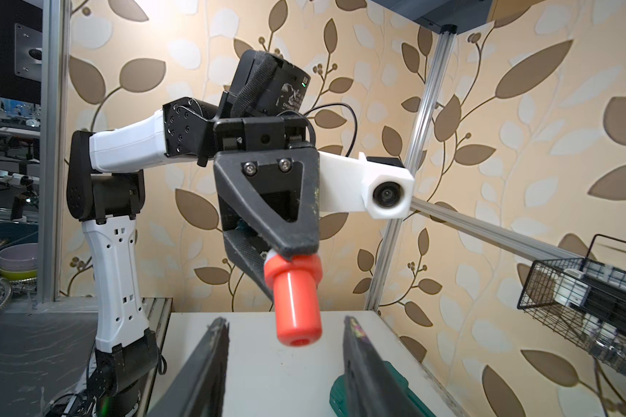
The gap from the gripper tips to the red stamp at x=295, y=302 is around 1.2cm.
